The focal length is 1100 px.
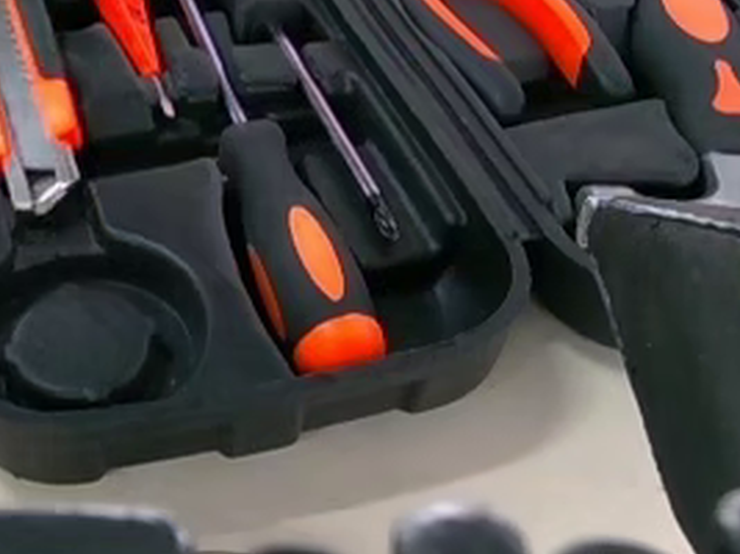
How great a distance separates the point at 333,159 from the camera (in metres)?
0.306

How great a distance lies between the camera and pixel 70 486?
240mm

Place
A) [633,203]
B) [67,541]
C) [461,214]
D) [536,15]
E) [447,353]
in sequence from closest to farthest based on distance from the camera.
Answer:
[67,541], [633,203], [447,353], [461,214], [536,15]

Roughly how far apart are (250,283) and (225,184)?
3.3 cm

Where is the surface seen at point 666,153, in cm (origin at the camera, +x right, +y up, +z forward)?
(7.8, 3.4, 30.9)

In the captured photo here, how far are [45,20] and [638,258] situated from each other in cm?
25.1

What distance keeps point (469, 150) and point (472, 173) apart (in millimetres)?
14

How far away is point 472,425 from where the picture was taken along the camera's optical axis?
266mm

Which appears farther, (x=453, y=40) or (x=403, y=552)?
(x=453, y=40)

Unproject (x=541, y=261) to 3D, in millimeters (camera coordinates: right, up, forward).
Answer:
(41, 4, 278)

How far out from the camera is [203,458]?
250 mm

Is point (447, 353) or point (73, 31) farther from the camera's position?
point (73, 31)

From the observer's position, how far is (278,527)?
0.788ft

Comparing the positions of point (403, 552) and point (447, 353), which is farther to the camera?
point (447, 353)

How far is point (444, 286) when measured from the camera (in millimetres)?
283

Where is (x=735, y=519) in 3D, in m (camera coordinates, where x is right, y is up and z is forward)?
(0.017, -0.012, 0.058)

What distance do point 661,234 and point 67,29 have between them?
0.284 meters

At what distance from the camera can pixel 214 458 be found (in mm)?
250

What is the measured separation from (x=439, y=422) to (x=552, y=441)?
26mm

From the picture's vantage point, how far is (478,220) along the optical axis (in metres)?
0.277

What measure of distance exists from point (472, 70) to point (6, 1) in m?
0.139

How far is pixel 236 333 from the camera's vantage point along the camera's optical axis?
245mm

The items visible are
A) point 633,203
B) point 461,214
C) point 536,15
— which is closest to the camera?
point 633,203
